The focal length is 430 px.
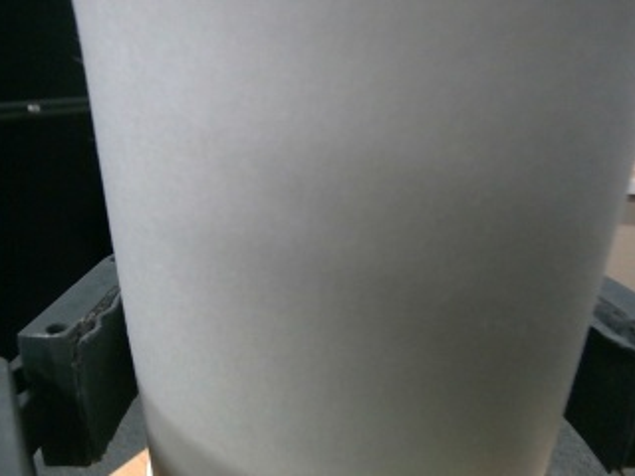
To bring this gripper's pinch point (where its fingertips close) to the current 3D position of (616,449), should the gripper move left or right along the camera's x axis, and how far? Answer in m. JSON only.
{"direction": "right", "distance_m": 0.047}

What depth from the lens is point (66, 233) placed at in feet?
3.978

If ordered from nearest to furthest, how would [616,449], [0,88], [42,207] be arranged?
[616,449]
[0,88]
[42,207]

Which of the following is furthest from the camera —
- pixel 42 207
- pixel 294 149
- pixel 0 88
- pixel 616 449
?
pixel 42 207

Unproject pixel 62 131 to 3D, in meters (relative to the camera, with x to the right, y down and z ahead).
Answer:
(-0.691, -0.288, 1.130)

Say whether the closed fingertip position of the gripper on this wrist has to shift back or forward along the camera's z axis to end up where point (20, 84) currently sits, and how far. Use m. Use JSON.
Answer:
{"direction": "forward", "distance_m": 0.912}

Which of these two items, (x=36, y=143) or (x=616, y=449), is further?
(x=36, y=143)

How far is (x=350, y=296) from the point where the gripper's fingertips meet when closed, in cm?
6.4

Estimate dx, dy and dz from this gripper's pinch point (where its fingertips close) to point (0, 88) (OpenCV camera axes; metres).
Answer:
(-0.767, -0.368, 0.883)

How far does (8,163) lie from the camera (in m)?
1.052

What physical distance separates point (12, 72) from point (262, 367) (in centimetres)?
127.4

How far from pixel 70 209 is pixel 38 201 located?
8.7 centimetres

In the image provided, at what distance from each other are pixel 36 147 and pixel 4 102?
12.9 centimetres

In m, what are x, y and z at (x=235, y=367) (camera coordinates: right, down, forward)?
(-0.010, 0.016, 0.054)

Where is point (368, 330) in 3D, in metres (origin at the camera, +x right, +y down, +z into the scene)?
(0.006, 0.011, 0.050)

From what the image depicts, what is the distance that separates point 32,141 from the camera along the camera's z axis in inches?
42.56

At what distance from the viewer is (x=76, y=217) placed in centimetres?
122.3

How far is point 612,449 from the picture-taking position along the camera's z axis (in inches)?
2.95

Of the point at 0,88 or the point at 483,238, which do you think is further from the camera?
the point at 0,88

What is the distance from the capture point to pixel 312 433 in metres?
0.055

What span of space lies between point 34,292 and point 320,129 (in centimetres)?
141.1

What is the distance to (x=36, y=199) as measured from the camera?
44.38 inches

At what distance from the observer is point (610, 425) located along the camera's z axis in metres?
0.074

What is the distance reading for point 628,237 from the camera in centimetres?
127.3

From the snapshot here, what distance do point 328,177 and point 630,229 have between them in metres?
1.510

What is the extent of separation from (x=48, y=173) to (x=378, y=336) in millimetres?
1324

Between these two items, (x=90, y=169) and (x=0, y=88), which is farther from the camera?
(x=90, y=169)
